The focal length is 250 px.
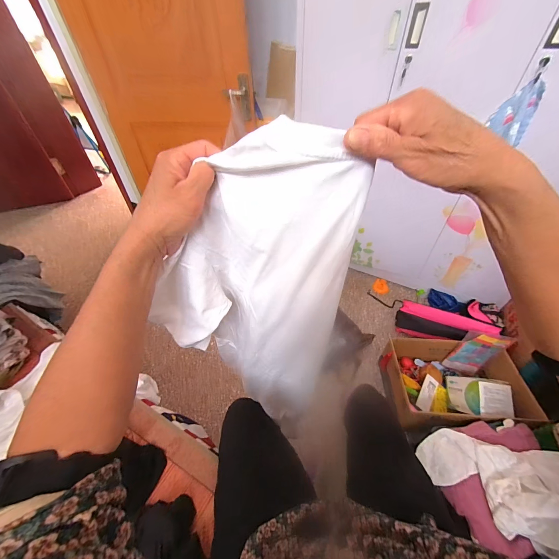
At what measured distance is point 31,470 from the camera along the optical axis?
171mm

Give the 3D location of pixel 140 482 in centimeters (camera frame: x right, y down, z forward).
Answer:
(-26.5, 38.8, 48.6)

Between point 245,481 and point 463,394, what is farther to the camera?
point 463,394

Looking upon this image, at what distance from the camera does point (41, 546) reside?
0.484 ft

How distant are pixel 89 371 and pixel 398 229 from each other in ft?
4.25

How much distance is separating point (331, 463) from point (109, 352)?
90.0 centimetres

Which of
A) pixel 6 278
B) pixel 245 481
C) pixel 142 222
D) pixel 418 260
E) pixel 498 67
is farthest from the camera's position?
pixel 418 260

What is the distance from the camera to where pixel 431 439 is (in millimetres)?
727

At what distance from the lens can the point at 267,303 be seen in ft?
1.12

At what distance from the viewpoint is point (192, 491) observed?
49.8cm

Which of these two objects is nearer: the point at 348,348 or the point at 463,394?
the point at 463,394

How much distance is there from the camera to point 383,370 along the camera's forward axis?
1.03m

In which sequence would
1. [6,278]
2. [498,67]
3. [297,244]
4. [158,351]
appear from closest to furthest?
1. [297,244]
2. [498,67]
3. [6,278]
4. [158,351]

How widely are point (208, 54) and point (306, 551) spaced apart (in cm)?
147.5

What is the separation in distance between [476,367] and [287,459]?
895 millimetres

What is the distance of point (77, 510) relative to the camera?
0.550 feet

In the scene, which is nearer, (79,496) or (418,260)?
(79,496)

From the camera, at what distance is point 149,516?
1.435 feet

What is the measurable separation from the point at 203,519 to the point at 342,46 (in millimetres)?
1371

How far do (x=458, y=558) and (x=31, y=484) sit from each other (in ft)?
1.03

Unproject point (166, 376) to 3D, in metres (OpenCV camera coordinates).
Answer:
(-0.477, 0.410, 1.076)

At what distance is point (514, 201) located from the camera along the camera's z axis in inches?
7.48

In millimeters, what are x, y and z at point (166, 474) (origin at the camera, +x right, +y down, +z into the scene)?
(-226, 392, 510)
